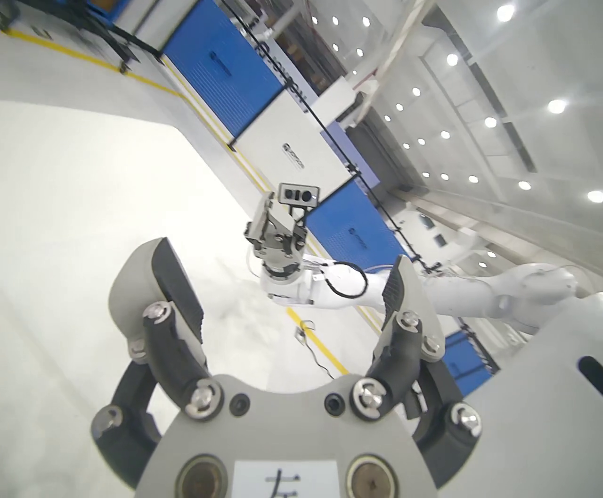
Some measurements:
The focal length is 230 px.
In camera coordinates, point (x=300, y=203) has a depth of 37.0 centimeters.
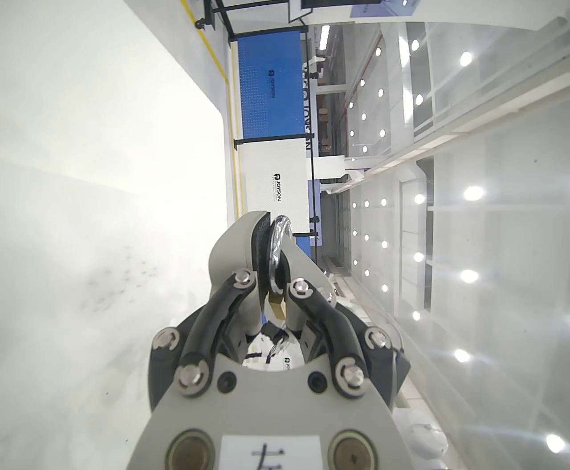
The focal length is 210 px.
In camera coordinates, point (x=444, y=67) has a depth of 344.9 centimeters.
